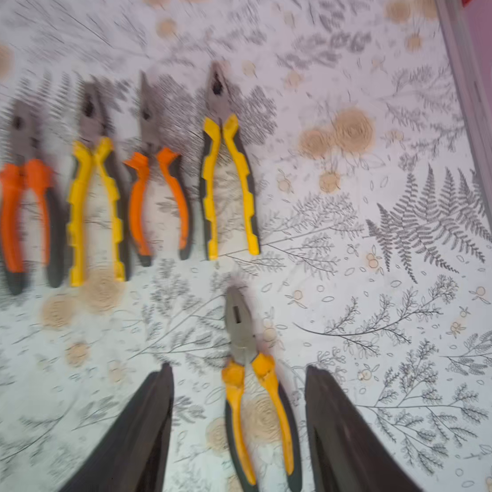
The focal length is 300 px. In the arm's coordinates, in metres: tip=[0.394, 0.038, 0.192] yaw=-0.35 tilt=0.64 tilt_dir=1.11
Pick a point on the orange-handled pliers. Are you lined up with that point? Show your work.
Orange-handled pliers: at (168, 158)
Spot straight below the gripper: (218, 317)
Gap right in the image ~ -0.046 m
Gap up in the image ~ 0.127 m
Image right, in the arm's axes = (cos(yaw), sin(yaw)) = (cos(-0.35), sin(-0.35)) = (0.939, -0.343)
Image up, in the arm's axes = (-sin(yaw), cos(yaw)) = (0.343, 0.939)
Move = gap right * image right + gap up * image up = -0.046 * (0.939, -0.343) + 0.127 * (0.343, 0.939) = (0.000, 0.135) m
Target = tip + move = (0.394, 0.038) + (0.000, 0.135) = (0.394, 0.173) m
Length of the move = sqrt(0.000**2 + 0.135**2) = 0.135 m
Lined up (within 0.02 m)? 0.135 >= 0.02, so no
